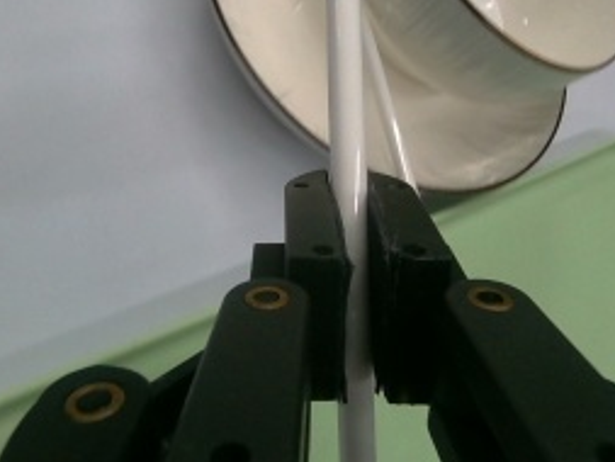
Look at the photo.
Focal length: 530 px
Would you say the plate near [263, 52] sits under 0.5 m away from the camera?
Yes
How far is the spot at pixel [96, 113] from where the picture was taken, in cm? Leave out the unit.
18.2
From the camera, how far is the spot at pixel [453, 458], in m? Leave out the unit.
0.075
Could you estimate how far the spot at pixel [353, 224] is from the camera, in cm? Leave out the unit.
9.4
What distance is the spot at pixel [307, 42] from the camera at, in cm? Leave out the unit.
22.3
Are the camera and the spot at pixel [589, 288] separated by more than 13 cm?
Yes
